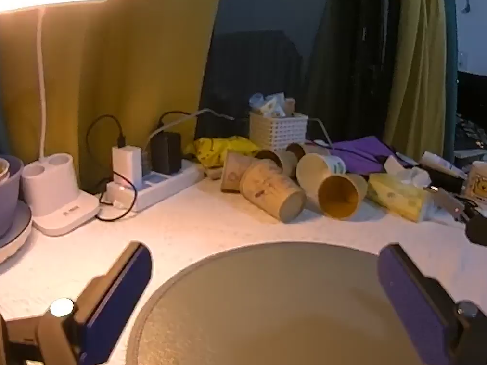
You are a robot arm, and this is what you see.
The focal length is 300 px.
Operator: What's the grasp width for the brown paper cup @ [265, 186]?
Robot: Roughly 6.0cm.
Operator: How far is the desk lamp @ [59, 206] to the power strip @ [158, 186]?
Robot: Roughly 16.0cm.
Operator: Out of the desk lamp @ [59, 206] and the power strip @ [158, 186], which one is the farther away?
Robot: The power strip.
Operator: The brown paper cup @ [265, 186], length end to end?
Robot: Roughly 10.2cm.
